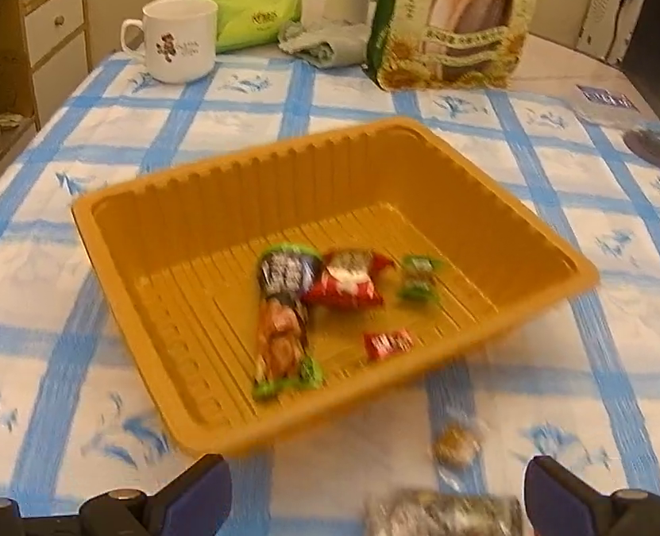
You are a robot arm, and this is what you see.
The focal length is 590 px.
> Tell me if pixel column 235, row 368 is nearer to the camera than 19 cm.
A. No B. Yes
A. No
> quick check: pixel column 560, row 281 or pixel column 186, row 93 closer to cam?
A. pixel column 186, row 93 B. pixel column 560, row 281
B. pixel column 560, row 281
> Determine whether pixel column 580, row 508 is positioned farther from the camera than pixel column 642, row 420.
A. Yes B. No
B. No
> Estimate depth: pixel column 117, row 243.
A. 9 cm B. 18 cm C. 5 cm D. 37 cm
D. 37 cm
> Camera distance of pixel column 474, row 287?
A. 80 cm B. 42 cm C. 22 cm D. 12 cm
B. 42 cm
